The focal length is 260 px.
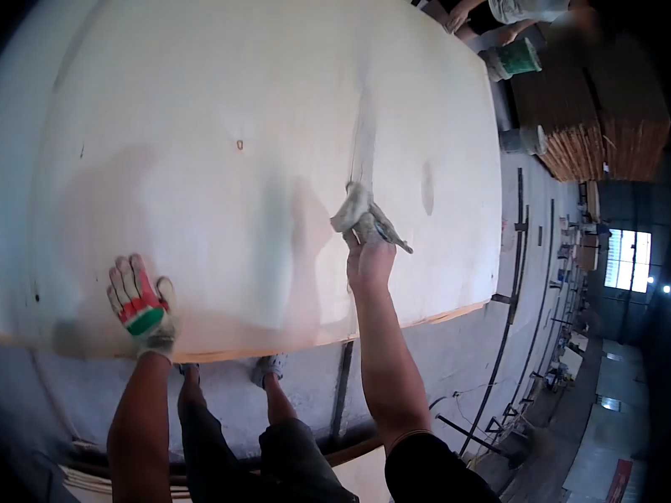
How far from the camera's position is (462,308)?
86.5cm

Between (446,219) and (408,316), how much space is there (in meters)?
0.336

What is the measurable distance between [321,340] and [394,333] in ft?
0.841

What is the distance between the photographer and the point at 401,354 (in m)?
0.375

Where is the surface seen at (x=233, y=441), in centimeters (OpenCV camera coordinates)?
(-58.7, 107.3, 107.6)

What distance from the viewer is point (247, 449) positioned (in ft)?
3.667

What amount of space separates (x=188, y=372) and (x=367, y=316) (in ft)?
3.004

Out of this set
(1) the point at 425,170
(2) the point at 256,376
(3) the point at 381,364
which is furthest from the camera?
(2) the point at 256,376

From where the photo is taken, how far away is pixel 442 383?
73.53 inches

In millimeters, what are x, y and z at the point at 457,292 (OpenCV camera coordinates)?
(435, 146, 842)

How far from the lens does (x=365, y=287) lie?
40.6 cm

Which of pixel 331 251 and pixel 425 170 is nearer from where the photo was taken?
pixel 331 251

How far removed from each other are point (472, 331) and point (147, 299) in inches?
94.18

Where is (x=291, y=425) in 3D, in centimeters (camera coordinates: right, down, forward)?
(-15.3, 59.0, 71.8)

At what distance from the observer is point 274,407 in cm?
88.8

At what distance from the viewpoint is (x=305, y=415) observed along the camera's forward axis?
130.2cm

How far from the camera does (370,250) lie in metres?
0.407

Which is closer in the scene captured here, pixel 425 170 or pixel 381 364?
pixel 381 364

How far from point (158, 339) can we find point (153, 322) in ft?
0.105

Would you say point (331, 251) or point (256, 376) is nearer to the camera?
point (331, 251)

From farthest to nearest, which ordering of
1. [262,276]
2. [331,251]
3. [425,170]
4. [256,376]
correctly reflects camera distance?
[256,376] → [425,170] → [331,251] → [262,276]

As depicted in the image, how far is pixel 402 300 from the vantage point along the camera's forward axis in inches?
28.56

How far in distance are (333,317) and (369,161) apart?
39.3 centimetres
